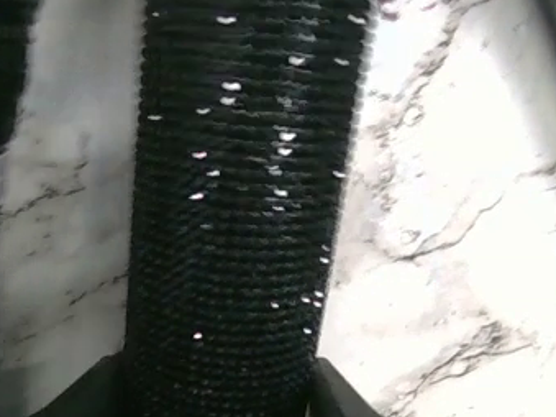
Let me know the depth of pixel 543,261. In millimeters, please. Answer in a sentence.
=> The z-distance from the camera to pixel 543,261 is 182 millimeters.
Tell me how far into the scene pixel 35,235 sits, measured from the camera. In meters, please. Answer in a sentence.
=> Pixel 35,235 has a depth from the camera of 0.135 meters.
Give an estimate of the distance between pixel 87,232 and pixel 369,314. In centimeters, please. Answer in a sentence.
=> The estimated distance from pixel 369,314 to pixel 87,232 is 7.5 centimeters.
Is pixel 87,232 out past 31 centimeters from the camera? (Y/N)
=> N
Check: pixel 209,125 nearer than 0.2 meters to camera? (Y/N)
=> Y
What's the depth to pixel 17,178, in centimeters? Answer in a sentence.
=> Relative to the camera, pixel 17,178 sits at a depth of 13.1 centimeters.
